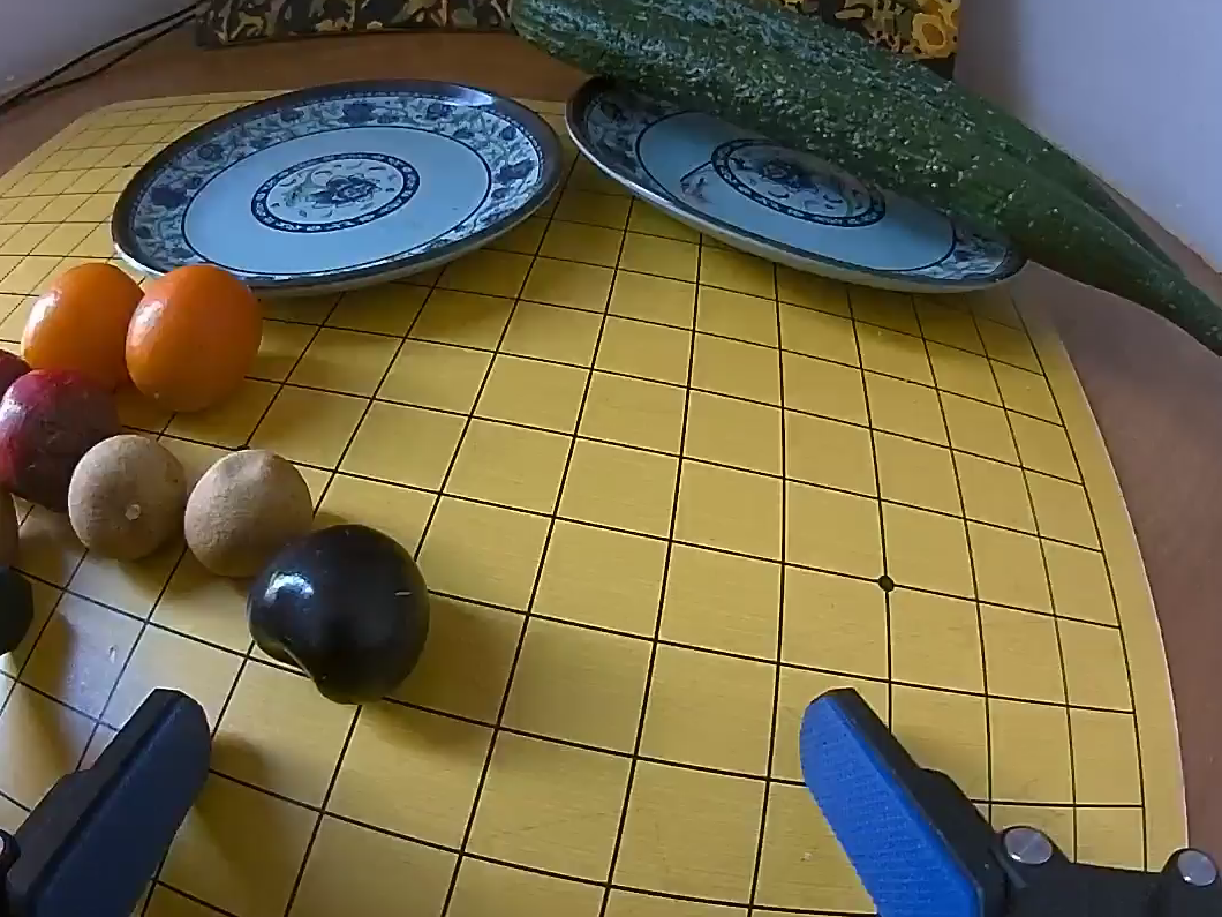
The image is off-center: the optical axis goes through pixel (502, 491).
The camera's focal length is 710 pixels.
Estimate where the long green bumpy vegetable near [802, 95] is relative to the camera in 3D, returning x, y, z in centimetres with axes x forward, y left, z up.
(19.0, -9.7, 12.9)
